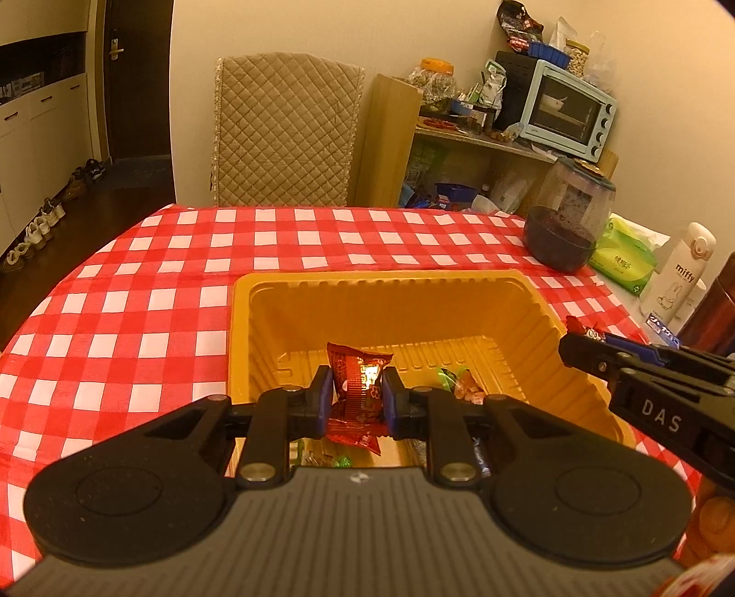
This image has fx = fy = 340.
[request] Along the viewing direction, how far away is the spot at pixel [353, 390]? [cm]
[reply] roughly 14.2 cm
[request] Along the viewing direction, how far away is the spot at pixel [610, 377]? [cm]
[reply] roughly 13.5 cm
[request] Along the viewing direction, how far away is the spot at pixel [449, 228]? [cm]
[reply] roughly 51.2 cm
